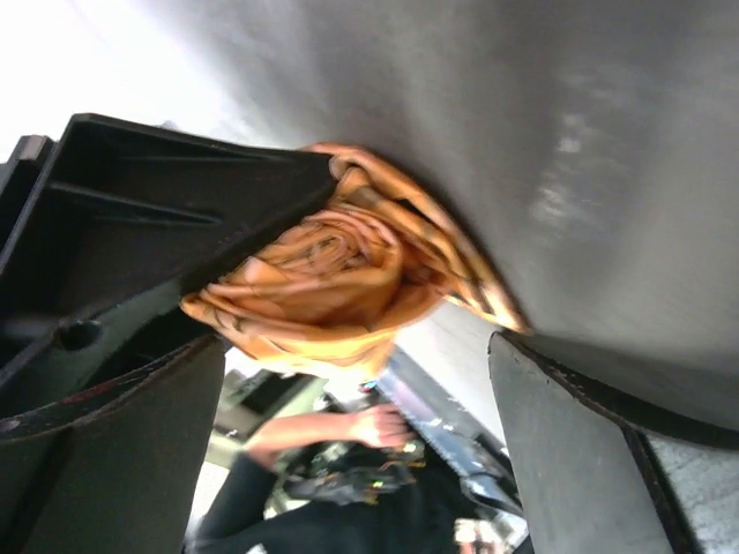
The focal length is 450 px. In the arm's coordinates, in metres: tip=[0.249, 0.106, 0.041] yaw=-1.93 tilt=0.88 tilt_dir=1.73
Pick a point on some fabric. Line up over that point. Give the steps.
Fabric: pixel (316, 305)
Going straight down, the gripper lands at: (432, 272)
Offset right in the image ~ -0.009 m
Offset up in the image ~ 0.034 m (measured parallel to the ground, though from here the point appears below the landing spot)
Image right, in the arm's axes = (cos(yaw), sin(yaw)) = (cos(-1.93), sin(-1.93)) = (-0.352, -0.936)
Image up, in the arm's axes = (-sin(yaw), cos(yaw)) = (0.936, -0.352)
Move = offset right * image right + offset up * image up = -0.009 * (-0.352, -0.936) + 0.034 * (0.936, -0.352) = (0.035, -0.004) m
New position = tip + move = (0.249, 0.106) + (0.035, -0.004) = (0.284, 0.102) m
Length of the move = sqrt(0.035**2 + (-0.004)**2) = 0.035 m
Already lined up (within 0.02 m)? 0.035 >= 0.02, so no
